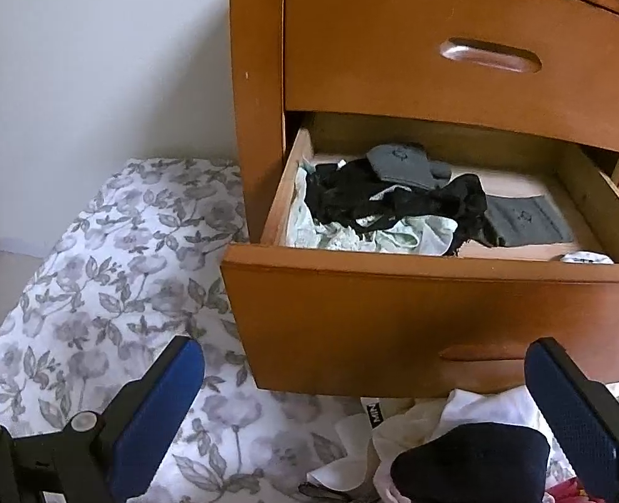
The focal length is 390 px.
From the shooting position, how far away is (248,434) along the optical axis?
389 millimetres

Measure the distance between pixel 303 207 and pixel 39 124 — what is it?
37.89 inches

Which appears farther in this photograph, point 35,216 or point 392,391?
point 35,216

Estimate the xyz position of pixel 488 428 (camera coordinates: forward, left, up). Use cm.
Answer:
(23.1, -12.2, -12.9)

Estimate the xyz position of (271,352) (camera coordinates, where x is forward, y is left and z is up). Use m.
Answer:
(0.261, 0.027, -0.071)

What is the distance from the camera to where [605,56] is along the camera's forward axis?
249 mm

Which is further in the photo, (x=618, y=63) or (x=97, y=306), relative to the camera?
(x=97, y=306)

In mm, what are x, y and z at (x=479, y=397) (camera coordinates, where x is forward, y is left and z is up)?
(274, -134, -121)

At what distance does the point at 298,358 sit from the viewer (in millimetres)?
264

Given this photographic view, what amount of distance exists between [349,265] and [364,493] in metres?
0.257

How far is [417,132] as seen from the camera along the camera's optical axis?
0.449 metres

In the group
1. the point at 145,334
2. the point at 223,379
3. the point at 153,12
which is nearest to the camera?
the point at 223,379

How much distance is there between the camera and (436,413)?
273 mm

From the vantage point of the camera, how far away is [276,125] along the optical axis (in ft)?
1.155

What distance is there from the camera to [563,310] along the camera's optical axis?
0.672 ft

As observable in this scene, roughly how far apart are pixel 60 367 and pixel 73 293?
0.446 feet

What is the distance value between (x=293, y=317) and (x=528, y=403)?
204 millimetres

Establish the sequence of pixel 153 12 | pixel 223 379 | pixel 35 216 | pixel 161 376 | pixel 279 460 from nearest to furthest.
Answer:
pixel 161 376 → pixel 279 460 → pixel 223 379 → pixel 153 12 → pixel 35 216

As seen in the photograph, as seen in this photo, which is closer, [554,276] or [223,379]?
[554,276]

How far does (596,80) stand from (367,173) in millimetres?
259

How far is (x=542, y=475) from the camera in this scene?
7.37 inches

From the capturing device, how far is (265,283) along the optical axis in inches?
8.37

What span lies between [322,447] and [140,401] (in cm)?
34.6
